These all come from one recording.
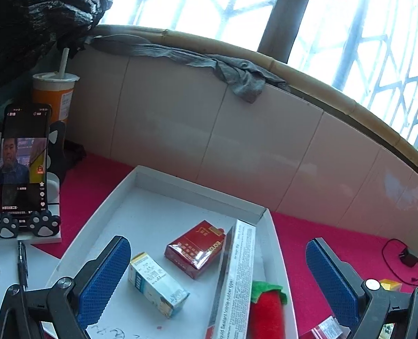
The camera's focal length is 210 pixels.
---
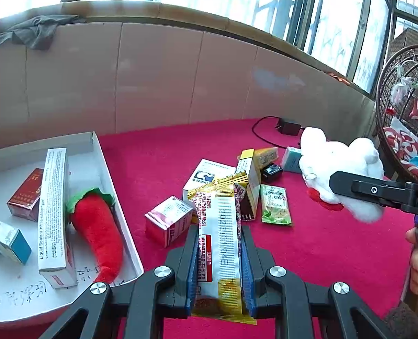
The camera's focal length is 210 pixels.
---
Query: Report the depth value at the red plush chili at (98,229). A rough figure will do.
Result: 18 centimeters
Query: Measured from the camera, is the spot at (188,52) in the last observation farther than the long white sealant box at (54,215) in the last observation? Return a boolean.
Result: true
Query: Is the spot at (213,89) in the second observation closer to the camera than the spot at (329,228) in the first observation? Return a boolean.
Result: false
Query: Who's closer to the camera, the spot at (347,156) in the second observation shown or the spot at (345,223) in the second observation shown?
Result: the spot at (347,156) in the second observation shown
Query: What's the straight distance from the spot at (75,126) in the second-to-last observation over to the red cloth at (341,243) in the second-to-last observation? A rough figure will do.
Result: 68 centimeters
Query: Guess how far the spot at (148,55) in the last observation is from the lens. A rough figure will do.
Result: 40 centimeters
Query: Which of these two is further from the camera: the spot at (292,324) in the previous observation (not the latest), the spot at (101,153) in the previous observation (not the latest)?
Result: the spot at (101,153) in the previous observation (not the latest)
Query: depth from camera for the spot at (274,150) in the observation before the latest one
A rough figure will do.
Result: 41 centimeters
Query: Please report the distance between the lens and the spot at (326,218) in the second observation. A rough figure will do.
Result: 31 centimeters
